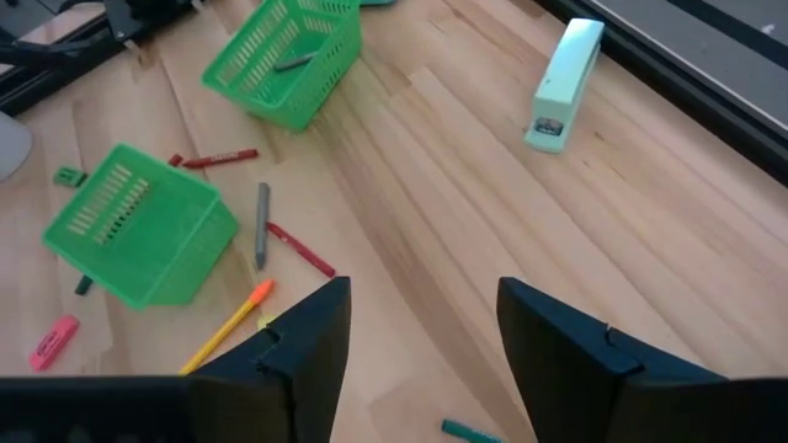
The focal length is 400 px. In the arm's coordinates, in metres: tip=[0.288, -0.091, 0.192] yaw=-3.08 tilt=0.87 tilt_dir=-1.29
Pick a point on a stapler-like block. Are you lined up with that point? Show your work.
Stapler-like block: pixel (562, 81)
Where the gripper would land if it went straight down: (476, 378)
Offset right in the image ≈ 0.089 m
Offset up in the image ≈ 0.205 m
Image right, in the arm's axes = (cos(yaw), sin(yaw)) = (cos(-3.08), sin(-3.08)) = (-0.998, -0.062)
Image up, in the arm's axes = (-sin(yaw), cos(yaw)) = (0.062, -0.998)
Move = offset right · image right + offset up · image up = 0.089 · (-0.998, -0.062) + 0.205 · (0.062, -0.998) = (-0.076, -0.210) m
New position = tip + move = (0.288, -0.091) + (-0.076, -0.210) = (0.212, -0.301) m
Length of the move = √((-0.076)² + (-0.210)²) = 0.223 m
Lined up (within 0.02 m)? 0.223 ≥ 0.02, so no
